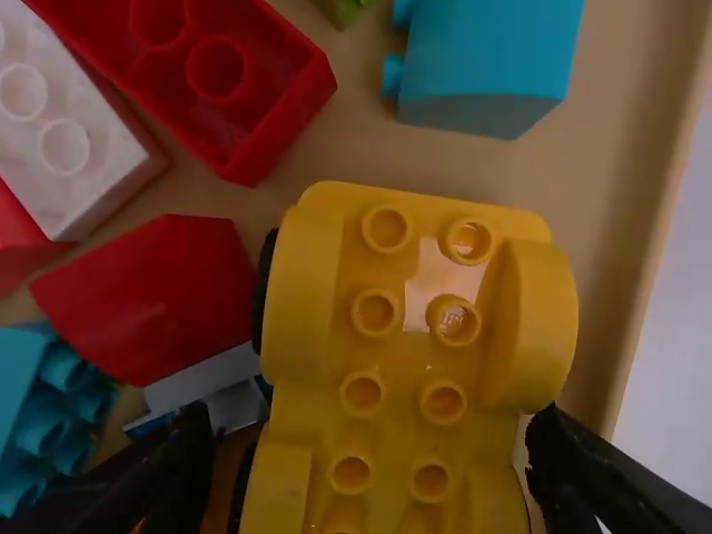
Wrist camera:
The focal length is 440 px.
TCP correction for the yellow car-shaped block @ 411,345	7 millimetres to the right / 28 millimetres up
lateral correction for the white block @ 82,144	Left
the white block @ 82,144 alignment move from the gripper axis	64 millimetres to the left / 56 millimetres up
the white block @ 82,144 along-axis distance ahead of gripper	29 millimetres
